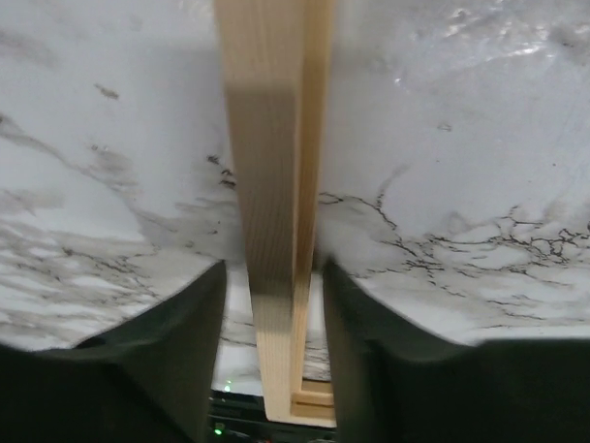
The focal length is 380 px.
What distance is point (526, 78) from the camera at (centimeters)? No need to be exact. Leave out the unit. 9
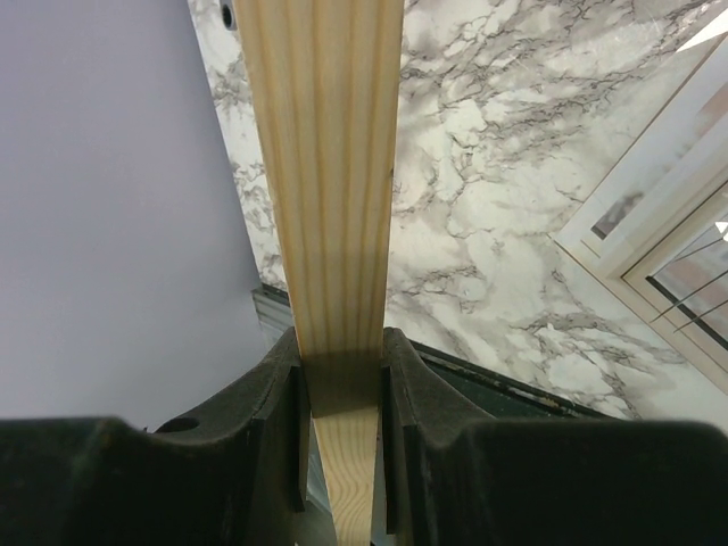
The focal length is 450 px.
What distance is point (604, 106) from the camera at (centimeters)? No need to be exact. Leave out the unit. 30
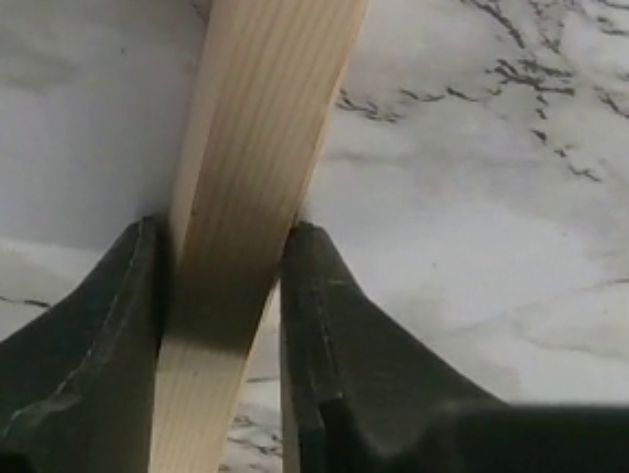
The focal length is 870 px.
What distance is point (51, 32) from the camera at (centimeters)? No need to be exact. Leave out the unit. 12
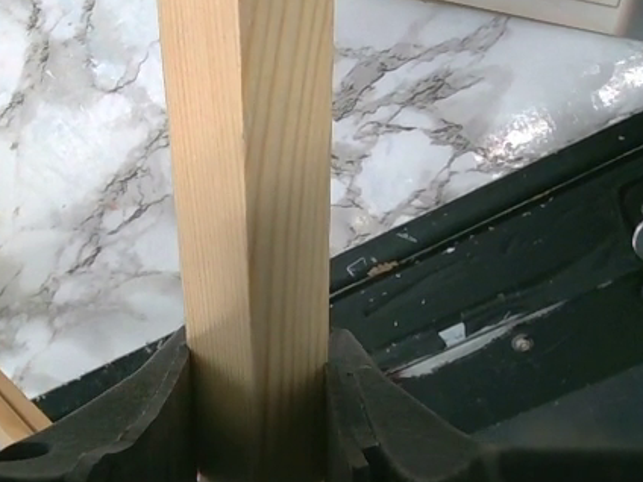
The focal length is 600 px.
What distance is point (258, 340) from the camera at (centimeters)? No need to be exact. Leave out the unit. 10
